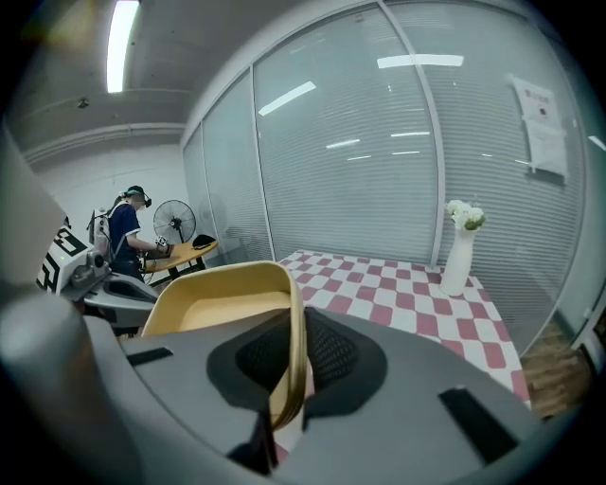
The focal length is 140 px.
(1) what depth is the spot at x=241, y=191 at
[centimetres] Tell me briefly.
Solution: The camera sees the spot at x=241, y=191 at a depth of 119.1 centimetres.
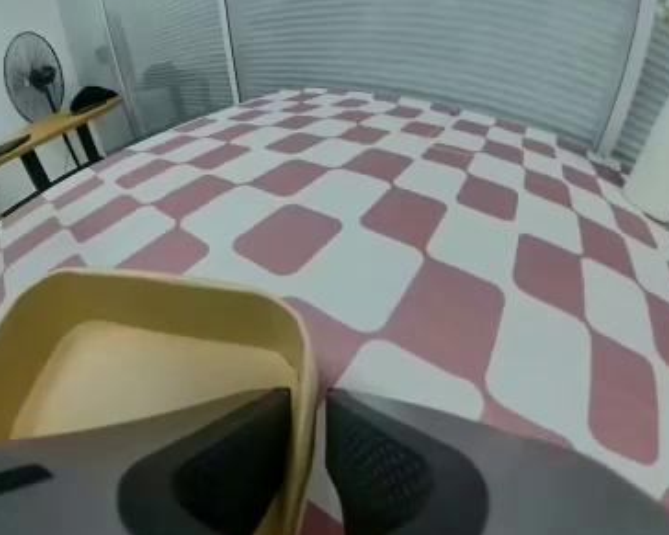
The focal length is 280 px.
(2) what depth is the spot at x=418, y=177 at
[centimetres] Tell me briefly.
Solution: The camera sees the spot at x=418, y=177 at a depth of 30.8 centimetres.
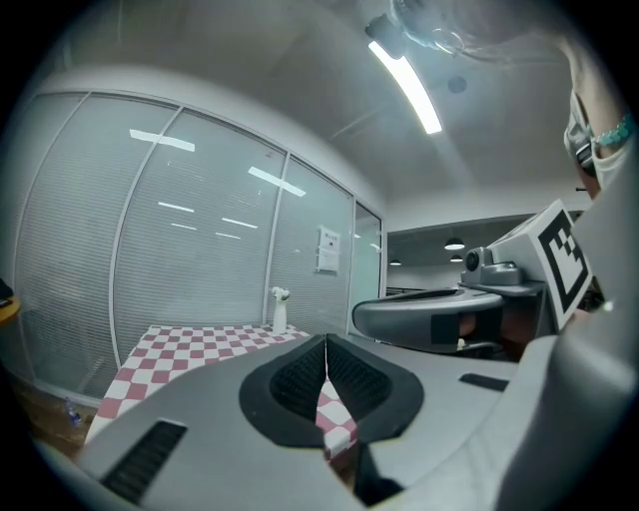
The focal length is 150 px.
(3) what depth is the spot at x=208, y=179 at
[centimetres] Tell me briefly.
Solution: The camera sees the spot at x=208, y=179 at a depth of 88.5 centimetres.
